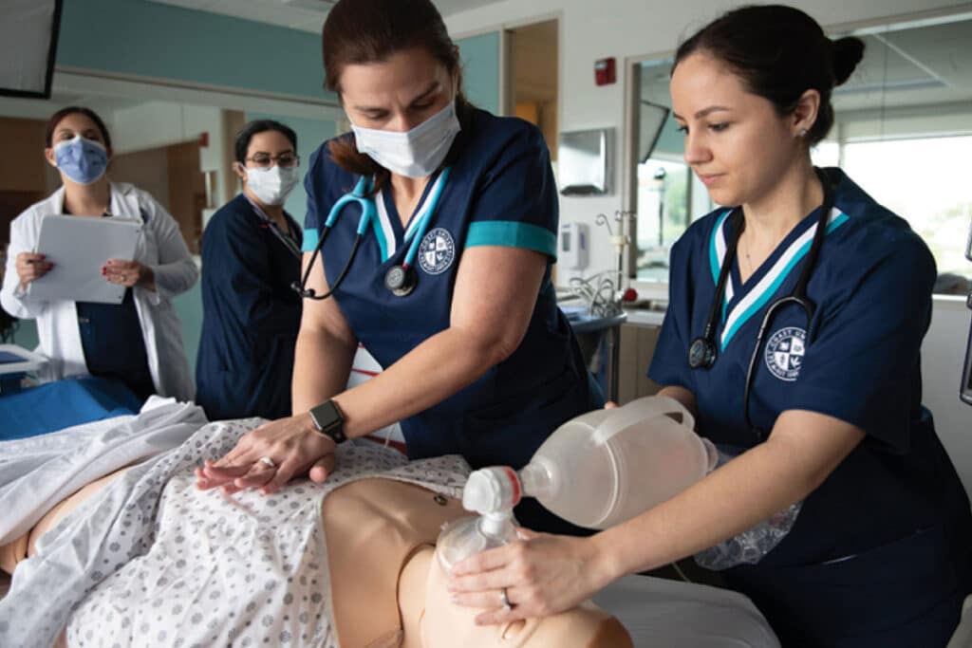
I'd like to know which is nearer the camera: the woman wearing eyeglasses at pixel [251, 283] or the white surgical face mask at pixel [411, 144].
white surgical face mask
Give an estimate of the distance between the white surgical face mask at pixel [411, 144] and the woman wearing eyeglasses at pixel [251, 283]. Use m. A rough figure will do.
1.4
